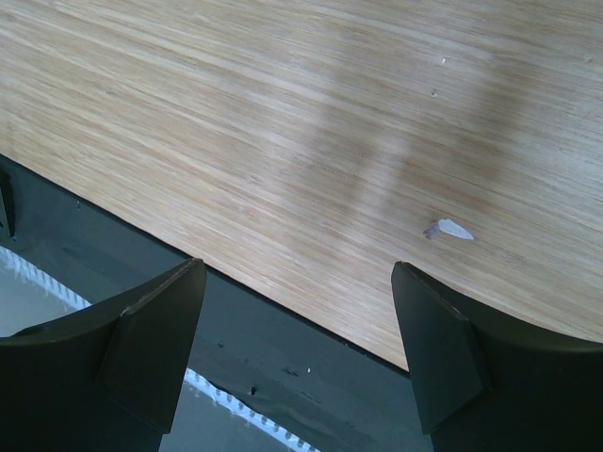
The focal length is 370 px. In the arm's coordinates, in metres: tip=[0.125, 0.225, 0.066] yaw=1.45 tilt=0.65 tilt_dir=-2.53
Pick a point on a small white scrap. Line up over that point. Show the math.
Small white scrap: at (445, 225)
Where the gripper would land: (344, 224)
Error right in the picture: about 0.049 m
Error up in the picture: about 0.009 m
Picture right, in the arm's axes = (cos(yaw), sin(yaw)) = (cos(1.45), sin(1.45)) = (0.121, 0.993)
Picture up, in the arm's axes = (-sin(yaw), cos(yaw)) = (-0.993, 0.121)
Move = error right * picture right + error up * picture up = 0.049 * (0.121, 0.993) + 0.009 * (-0.993, 0.121) = (-0.003, 0.050) m
Goal = tip + move = (0.125, 0.225) + (-0.003, 0.050) = (0.122, 0.275) m
Distance to move = sqrt((-0.003)^2 + 0.050^2) = 0.050 m
Lined up to begin with (within 0.02 m)? 0.050 >= 0.02, so no
